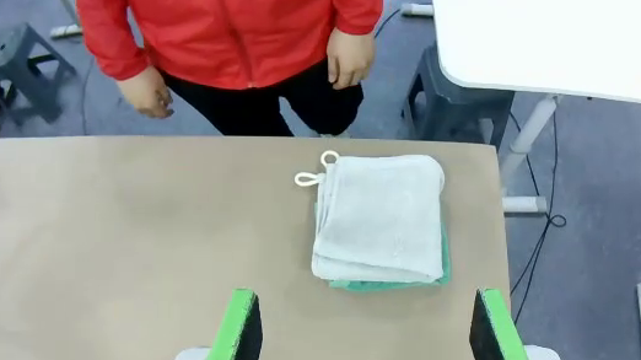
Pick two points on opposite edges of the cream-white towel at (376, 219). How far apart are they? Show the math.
Physical span ≈ 17.2 cm
Endpoints: (316, 221), (441, 217)
Apparent span = √((441 - 316)² + (221 - 217)²) = 125 px
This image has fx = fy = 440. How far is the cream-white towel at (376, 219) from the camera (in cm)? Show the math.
Distance from the camera = focal length · physical span / apparent span = 440 · 17.2 / 125 = 60.5 cm
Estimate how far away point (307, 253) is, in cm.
63.0
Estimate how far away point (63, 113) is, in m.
1.82
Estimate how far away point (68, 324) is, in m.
0.58
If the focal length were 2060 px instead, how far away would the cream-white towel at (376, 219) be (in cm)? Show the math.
Distance from the camera = focal length · physical span / apparent span = 2060 · 17.2 / 125 = 283.5 cm
